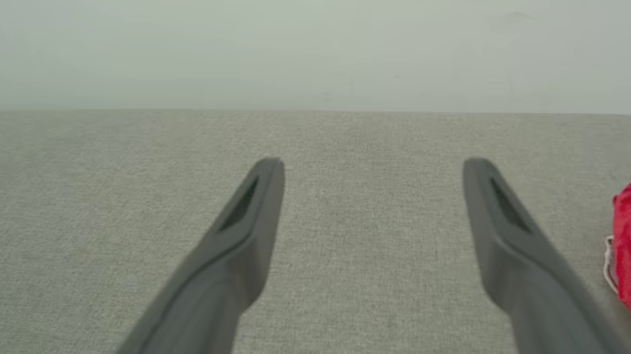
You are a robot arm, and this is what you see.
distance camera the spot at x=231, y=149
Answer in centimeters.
45.8 centimetres
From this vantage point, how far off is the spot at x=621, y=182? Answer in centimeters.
35.7 centimetres
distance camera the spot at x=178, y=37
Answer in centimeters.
68.3 centimetres
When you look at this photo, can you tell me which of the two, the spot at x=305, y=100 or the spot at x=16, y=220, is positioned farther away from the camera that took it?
the spot at x=305, y=100
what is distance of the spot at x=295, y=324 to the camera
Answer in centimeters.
27.9 centimetres
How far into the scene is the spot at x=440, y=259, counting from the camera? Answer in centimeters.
30.5 centimetres
